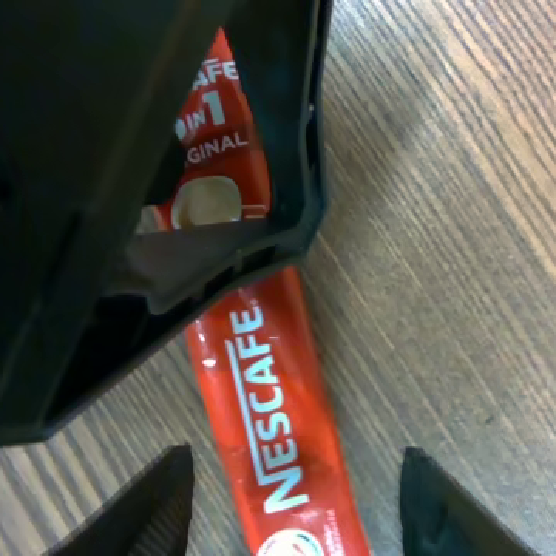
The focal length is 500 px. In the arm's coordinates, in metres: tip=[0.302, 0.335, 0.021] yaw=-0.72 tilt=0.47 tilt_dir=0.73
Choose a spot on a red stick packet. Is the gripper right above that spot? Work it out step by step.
Red stick packet: at (249, 339)
Going straight down, the gripper lands at: (287, 427)
Gap right in the image ≈ -0.009 m
Gap up in the image ≈ 0.021 m
Image right, in the arm's axes = (cos(yaw), sin(yaw)) = (cos(-0.72), sin(-0.72)) = (0.752, -0.659)
Image up, in the arm's axes = (-sin(yaw), cos(yaw)) = (0.659, 0.752)
Move = gap right * image right + gap up * image up = -0.009 * (0.752, -0.659) + 0.021 * (0.659, 0.752) = (0.007, 0.022) m
Goal = tip + move = (0.302, 0.335) + (0.007, 0.022) = (0.309, 0.357) m
Length of the move = sqrt(0.007^2 + 0.022^2) = 0.023 m
Lined up (within 0.02 m)? 0.023 >= 0.02, so no
